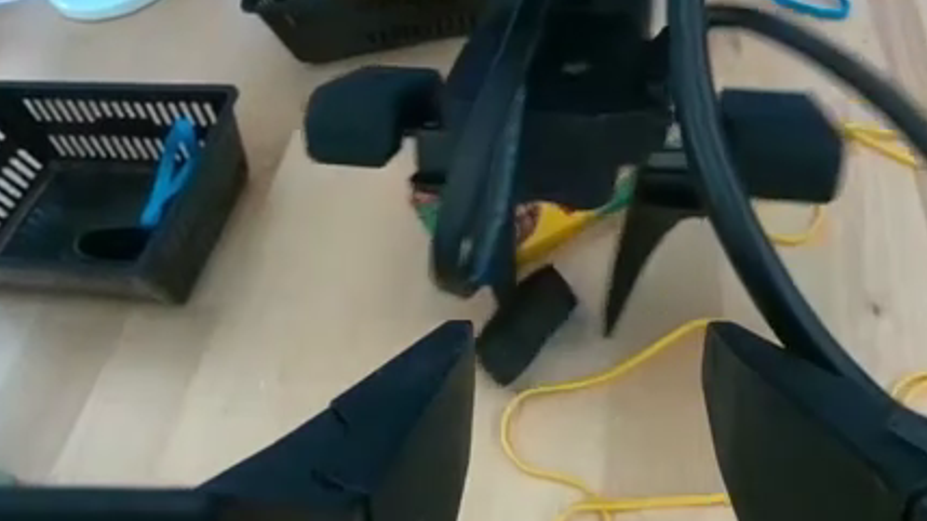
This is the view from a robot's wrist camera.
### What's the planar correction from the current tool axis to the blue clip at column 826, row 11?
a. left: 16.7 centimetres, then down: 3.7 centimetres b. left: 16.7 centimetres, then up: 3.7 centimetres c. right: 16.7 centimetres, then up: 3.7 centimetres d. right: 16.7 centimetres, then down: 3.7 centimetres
c

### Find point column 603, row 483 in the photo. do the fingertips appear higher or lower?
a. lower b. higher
b

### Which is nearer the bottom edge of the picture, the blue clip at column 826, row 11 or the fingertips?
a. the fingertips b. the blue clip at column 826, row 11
a

